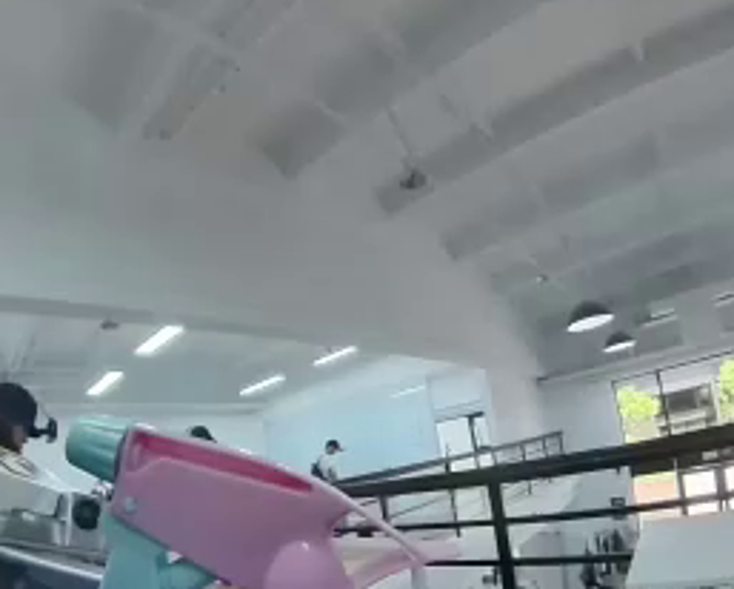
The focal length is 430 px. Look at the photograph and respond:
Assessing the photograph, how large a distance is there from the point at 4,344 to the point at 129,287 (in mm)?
5032

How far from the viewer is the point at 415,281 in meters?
5.58

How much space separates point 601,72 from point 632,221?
3.15 metres

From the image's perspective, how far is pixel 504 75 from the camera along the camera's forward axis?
3913mm

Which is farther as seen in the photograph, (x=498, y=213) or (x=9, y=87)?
(x=498, y=213)

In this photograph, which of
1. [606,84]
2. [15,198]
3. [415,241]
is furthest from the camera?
[415,241]

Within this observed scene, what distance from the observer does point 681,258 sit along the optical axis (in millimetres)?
6932

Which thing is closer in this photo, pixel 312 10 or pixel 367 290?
pixel 312 10

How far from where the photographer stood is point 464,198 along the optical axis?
5598 millimetres

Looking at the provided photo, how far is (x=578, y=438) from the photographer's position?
8.08m

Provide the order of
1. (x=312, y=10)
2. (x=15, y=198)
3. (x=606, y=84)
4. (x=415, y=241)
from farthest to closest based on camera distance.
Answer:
(x=415, y=241)
(x=606, y=84)
(x=312, y=10)
(x=15, y=198)

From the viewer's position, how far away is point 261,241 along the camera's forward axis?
12.171 feet

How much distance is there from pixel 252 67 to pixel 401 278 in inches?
117.26

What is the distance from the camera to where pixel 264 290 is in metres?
3.60

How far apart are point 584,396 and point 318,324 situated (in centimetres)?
672.6

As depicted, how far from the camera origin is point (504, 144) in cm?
456.8

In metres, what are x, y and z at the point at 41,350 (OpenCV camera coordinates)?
(-5.351, 0.671, 5.959)

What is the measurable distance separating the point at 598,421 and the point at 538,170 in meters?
5.49

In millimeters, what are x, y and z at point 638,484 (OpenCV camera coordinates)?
(5824, 3635, 7826)

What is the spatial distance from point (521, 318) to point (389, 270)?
4.36m

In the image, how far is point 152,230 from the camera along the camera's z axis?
2898mm

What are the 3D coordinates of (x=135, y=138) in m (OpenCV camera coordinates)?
(-1.653, -1.224, 2.969)
